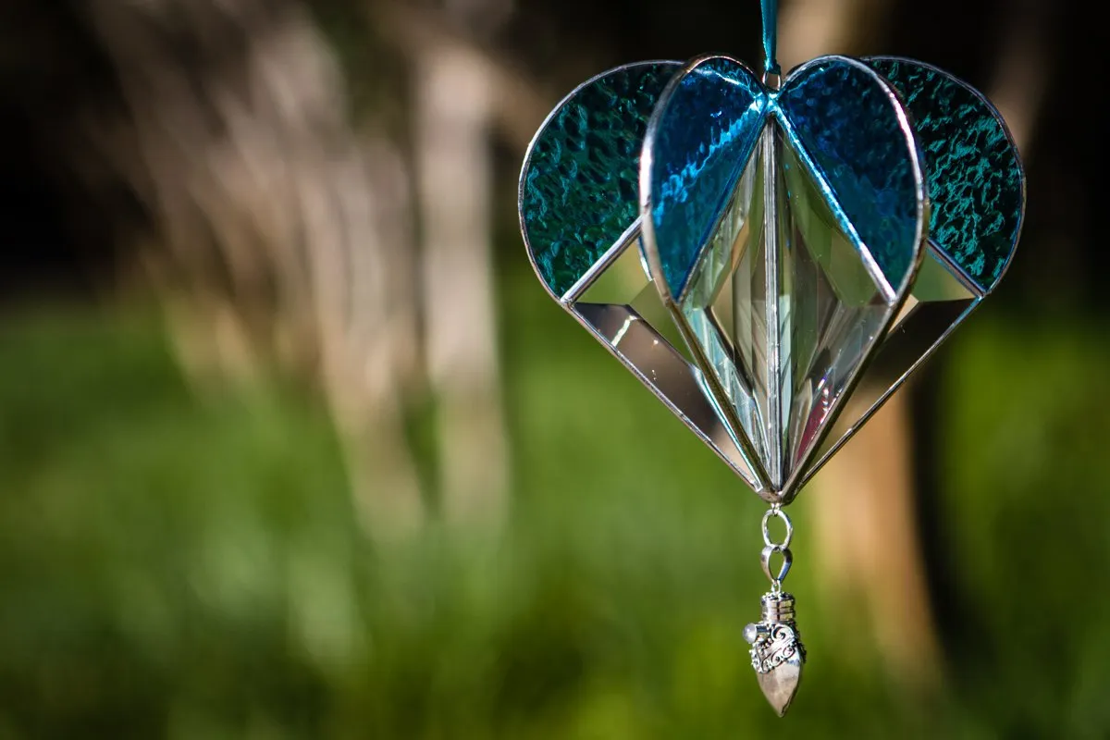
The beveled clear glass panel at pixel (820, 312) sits 44.1 cm from the camera.
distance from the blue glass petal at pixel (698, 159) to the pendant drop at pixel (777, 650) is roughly 13.2 cm
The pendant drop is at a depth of 43.6 cm.
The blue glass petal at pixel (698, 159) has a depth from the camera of 41.0 cm.
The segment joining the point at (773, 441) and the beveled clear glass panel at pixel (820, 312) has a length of 3.7 cm.
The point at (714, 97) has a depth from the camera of 41.2 cm.
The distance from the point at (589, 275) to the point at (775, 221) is 5.2 cm.
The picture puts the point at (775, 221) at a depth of 44.0 cm.
